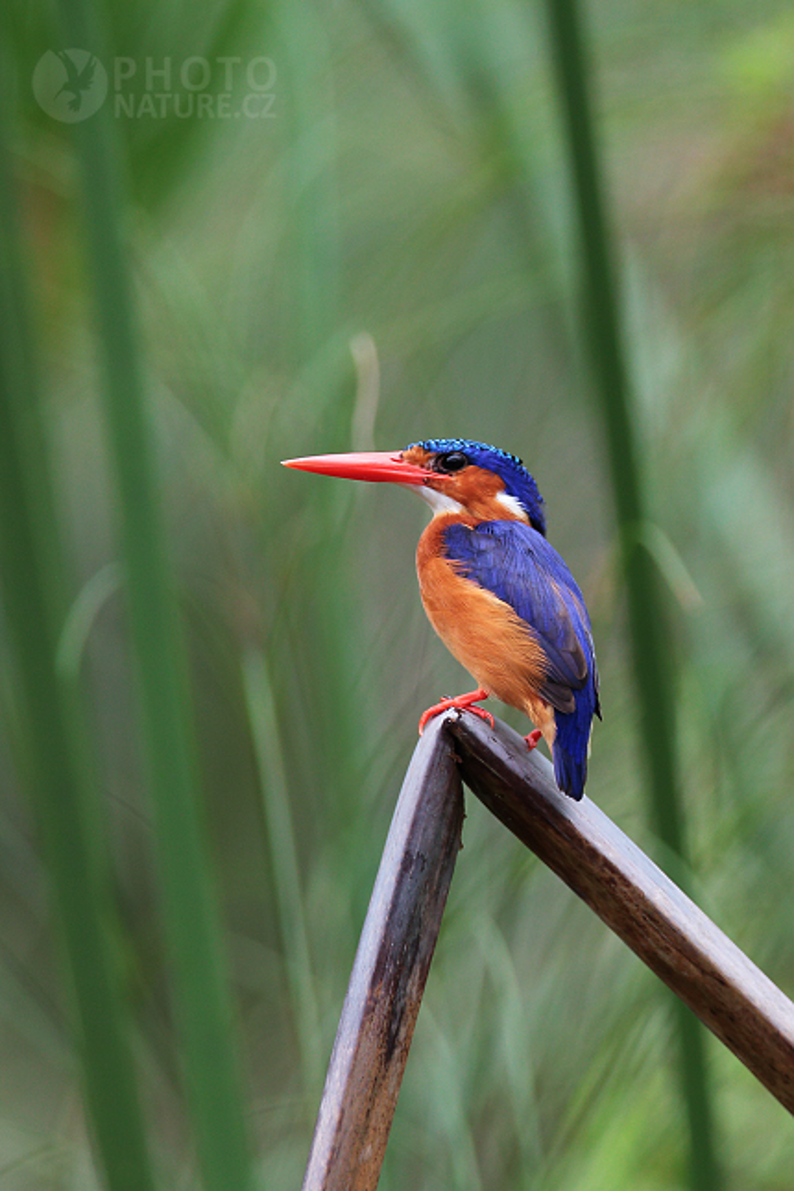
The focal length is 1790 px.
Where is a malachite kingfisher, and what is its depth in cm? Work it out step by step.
Location: (495, 589)
Opposite edges: (418, 445), (584, 785)
Size in the image = √((584 − 418)² + (785 − 445)²) = 378 px
Actual size ≈ 8.6 cm
Depth = focal length × actual size / size in the image = 1790 × 8.6 / 378 = 40.7 cm
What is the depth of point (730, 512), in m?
0.598
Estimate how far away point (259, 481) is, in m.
0.564
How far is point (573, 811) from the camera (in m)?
0.328
